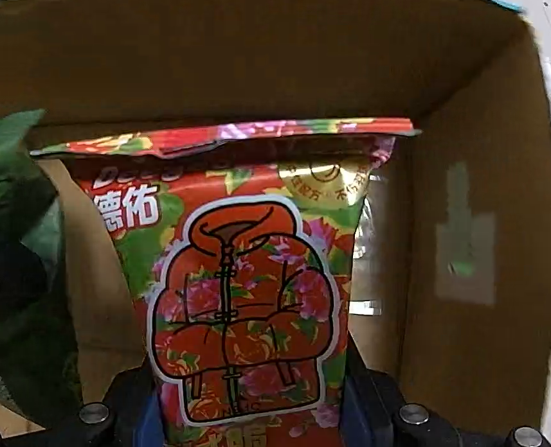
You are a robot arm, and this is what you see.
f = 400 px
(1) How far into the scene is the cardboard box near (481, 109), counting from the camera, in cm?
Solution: It's roughly 11.2 cm from the lens.
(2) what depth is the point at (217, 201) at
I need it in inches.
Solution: About 3.2 in from the camera.
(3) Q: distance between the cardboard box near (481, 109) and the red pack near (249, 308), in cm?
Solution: The distance is about 9.4 cm.
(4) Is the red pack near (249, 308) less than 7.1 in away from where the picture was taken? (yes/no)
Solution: Yes.
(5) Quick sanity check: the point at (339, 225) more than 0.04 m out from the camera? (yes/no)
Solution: Yes.
